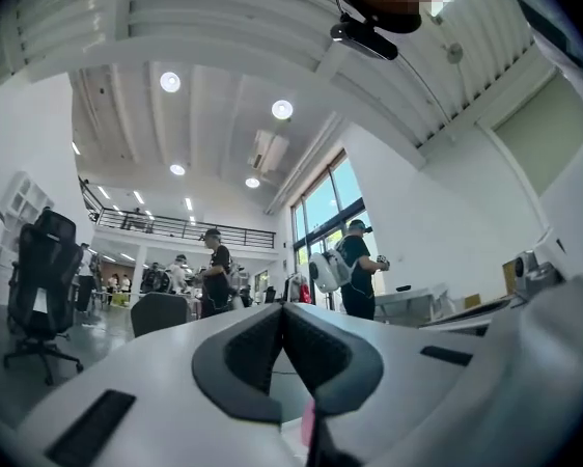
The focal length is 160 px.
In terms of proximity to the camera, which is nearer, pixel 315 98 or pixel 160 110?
pixel 315 98

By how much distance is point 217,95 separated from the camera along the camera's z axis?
11.131ft

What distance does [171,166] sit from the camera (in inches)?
169.29

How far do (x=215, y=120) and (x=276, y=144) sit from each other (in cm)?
228.2

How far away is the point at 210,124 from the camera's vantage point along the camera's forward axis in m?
4.206

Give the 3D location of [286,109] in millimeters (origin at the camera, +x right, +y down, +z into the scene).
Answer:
(-74, -3134, 3303)

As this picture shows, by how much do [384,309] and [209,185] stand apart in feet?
24.075

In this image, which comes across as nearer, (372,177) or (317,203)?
(372,177)

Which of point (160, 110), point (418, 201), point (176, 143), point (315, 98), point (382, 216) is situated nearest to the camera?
point (315, 98)

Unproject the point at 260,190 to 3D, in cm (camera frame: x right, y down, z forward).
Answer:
(-150.2, -213.4, 743.7)

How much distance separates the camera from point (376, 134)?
1.542m

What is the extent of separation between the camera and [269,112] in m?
4.015

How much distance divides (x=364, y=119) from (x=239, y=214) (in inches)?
243.84

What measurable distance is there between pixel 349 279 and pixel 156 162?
8251 mm

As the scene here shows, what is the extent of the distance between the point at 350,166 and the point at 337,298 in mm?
3474

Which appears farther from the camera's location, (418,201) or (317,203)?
(317,203)

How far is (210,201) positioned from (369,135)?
20.456 feet

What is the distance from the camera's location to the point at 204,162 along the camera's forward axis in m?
5.638

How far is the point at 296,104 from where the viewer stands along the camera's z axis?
3784 millimetres

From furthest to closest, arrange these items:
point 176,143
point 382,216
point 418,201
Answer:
point 176,143
point 382,216
point 418,201

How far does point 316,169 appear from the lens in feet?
15.609

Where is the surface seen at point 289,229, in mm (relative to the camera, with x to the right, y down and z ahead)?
(-62, -147, 6289)

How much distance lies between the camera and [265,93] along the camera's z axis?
136.06 inches
